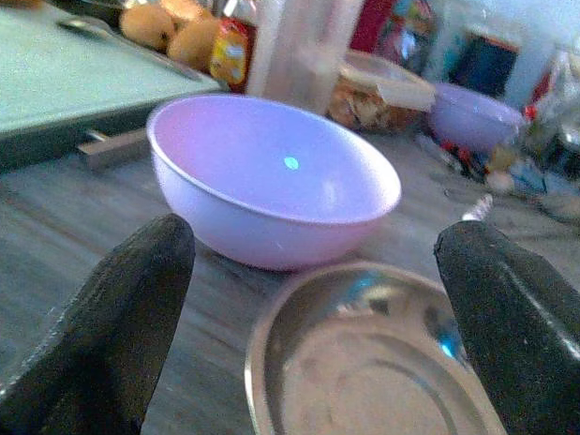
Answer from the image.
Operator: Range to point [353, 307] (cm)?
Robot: Approximately 19.1 cm.
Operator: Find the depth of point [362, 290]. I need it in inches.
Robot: Close to 7.6 in.
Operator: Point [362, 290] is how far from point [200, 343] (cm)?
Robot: About 8.3 cm, straight-line.
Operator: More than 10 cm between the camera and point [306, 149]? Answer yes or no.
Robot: yes
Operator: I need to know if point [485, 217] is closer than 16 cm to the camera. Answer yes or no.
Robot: no
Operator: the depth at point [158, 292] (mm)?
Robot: Depth: 75 mm.
